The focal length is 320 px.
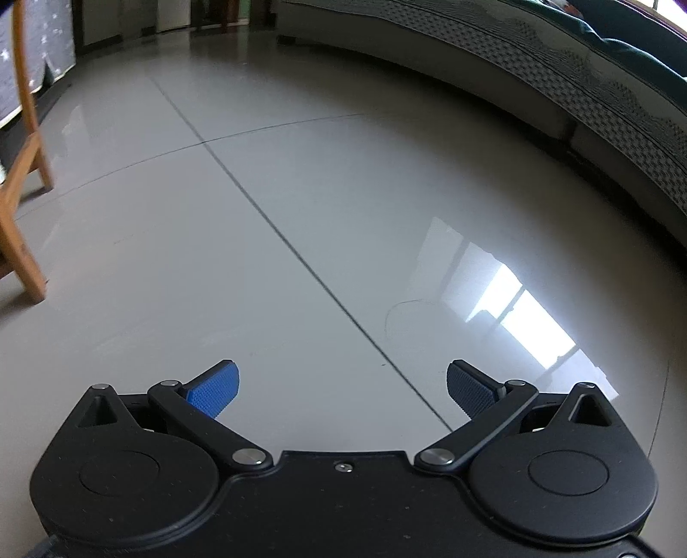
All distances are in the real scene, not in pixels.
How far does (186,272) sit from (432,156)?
0.37 metres

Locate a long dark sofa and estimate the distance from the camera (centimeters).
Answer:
[558, 77], 46.2 centimeters

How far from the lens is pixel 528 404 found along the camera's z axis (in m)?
0.07

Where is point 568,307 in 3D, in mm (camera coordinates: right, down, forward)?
(223, 24, 269)

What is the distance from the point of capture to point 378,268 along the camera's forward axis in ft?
0.86

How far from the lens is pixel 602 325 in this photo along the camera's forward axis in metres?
0.26

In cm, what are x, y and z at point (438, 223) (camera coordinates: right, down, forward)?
(9.4, -6.3, 32.2)

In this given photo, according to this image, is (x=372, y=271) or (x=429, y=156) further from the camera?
(x=429, y=156)

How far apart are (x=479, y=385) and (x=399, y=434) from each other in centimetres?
8.9

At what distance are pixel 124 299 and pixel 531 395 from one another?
0.809ft

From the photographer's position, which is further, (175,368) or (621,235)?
(621,235)

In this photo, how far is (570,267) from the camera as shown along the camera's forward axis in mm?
316

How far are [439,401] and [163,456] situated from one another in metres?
0.17

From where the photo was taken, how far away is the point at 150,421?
0.08 m

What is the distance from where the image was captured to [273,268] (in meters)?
0.25

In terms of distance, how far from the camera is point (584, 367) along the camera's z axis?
0.725ft

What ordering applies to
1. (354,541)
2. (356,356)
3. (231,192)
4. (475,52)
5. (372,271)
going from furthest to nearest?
1. (475,52)
2. (231,192)
3. (372,271)
4. (356,356)
5. (354,541)

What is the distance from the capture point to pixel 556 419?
63mm
